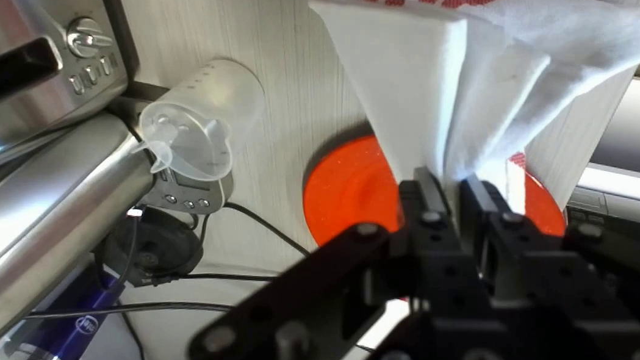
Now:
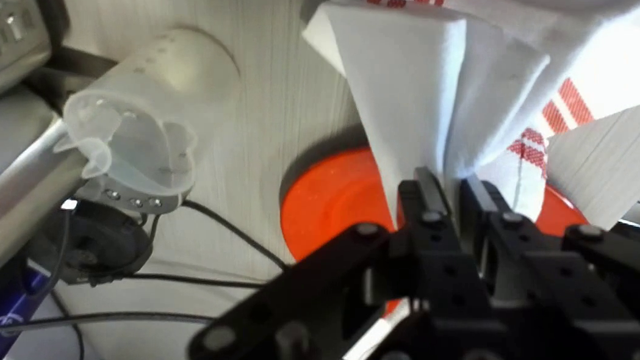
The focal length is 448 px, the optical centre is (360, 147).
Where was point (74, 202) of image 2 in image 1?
[140, 210]
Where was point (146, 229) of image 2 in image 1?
[197, 232]
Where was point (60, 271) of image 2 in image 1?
[128, 271]
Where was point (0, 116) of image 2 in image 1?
[92, 132]
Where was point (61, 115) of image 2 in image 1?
[134, 131]
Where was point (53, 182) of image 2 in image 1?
[128, 186]
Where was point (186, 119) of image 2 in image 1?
[224, 121]
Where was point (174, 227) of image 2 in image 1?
[220, 229]
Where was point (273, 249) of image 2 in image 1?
[300, 241]
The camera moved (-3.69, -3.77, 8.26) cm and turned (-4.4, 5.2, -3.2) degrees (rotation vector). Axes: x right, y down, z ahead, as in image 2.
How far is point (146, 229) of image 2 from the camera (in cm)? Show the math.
Same point in image 1: (197, 232)
Lens distortion: small
Without the rotation = (197, 232) rotated by (4.4, -5.2, 3.2) degrees = (148, 189)
Disparity in y = 189 - 229 = -40 px
Pixels from centre = 189 - 147 = 42 px
Depth = (focal length × move down - pixels from centre × move ahead) / disparity = (448 × (-3.77) - 42 × 8.26) / (-40) = (-1688.96 - 346.92) / (-40) = -2035.88 / (-40) = 50.9 cm
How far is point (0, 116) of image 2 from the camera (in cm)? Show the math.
Same point in image 1: (92, 132)
Lens distortion: small
Without the rotation = (92, 132) rotated by (4.4, -5.2, 3.2) degrees = (34, 78)
Disparity in y = 78 - 116 = -38 px
Pixels from centre = 78 - 147 = -69 px
Depth = (focal length × move down - pixels from centre × move ahead) / disparity = (448 × (-3.77) - (-69) × 8.26) / (-38) = (-1688.96 - (-569.94)) / (-38) = -1119.02 / (-38) = 29.4 cm
